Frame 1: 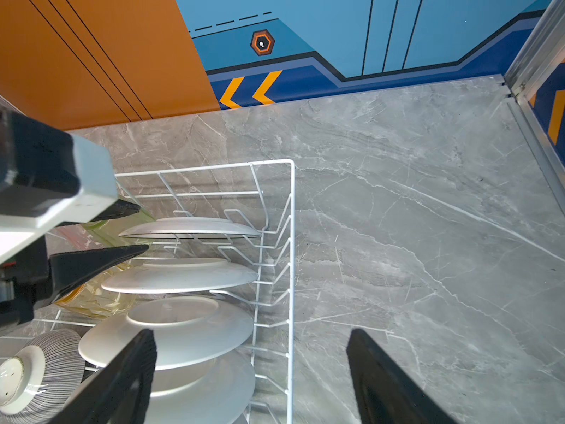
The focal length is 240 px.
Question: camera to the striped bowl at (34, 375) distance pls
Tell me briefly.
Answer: Roughly 26.6 cm from the viewpoint.

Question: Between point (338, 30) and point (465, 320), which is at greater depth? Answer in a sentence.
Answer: Point (338, 30) is further.

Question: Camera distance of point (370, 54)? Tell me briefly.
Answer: 46.2 cm from the camera.

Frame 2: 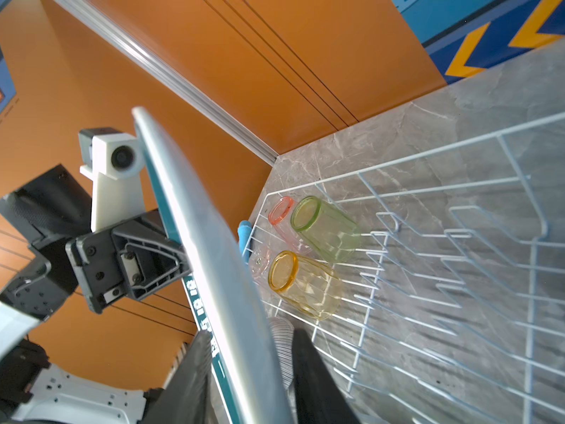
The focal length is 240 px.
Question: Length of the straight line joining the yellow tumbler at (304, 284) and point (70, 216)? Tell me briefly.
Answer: About 29.7 cm, straight-line.

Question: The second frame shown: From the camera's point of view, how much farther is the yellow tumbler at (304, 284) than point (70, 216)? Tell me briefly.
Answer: Around 13.1 cm deeper.

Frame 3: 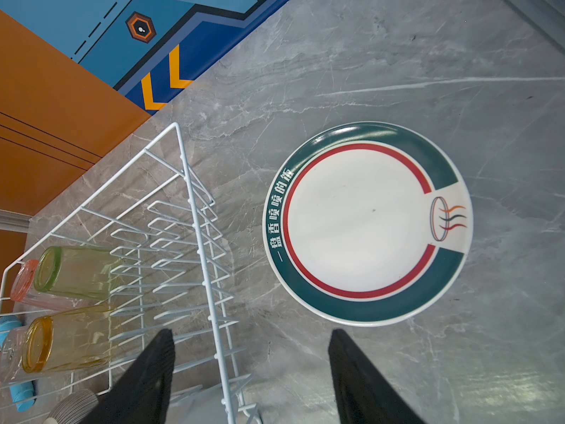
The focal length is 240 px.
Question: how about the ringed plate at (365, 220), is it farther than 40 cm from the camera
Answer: No

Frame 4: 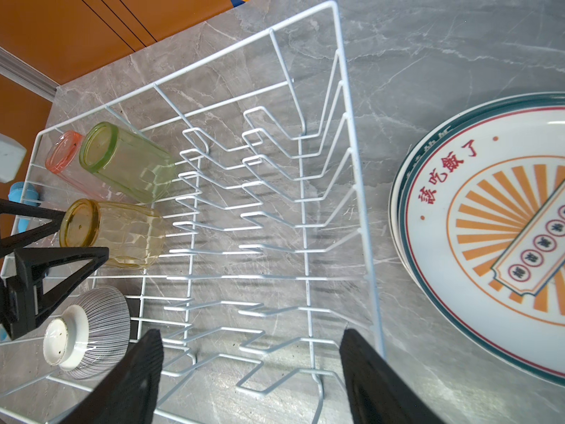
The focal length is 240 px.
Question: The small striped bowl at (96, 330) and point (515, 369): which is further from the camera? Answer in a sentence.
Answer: I think the small striped bowl at (96, 330).

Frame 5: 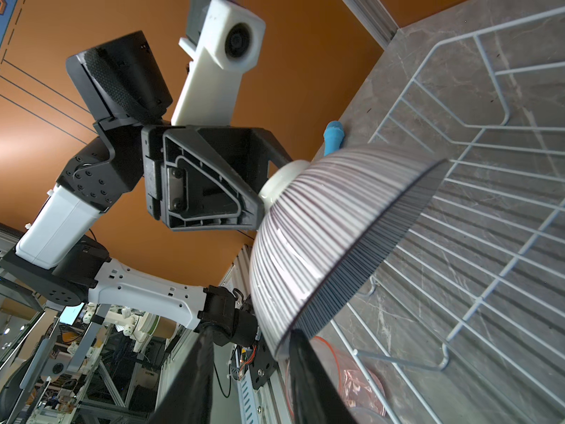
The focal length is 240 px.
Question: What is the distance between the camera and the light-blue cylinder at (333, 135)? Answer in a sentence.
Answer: It's about 59.1 cm away.

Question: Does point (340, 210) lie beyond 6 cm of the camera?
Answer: Yes

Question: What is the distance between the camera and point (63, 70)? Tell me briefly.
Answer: About 48.9 cm from the camera.

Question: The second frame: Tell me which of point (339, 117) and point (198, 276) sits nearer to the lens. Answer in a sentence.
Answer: Pretty sure it's point (198, 276).

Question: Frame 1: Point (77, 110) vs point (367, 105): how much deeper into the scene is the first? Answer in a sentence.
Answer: Depth difference is 10.5 cm.

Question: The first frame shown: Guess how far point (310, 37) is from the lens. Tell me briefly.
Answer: About 43.8 cm.

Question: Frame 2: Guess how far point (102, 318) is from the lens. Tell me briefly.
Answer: About 67.2 cm.

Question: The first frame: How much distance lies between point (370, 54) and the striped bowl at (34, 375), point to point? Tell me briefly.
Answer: Approximately 69.3 cm.

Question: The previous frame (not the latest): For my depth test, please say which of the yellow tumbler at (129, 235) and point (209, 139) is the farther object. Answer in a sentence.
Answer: It's point (209, 139).

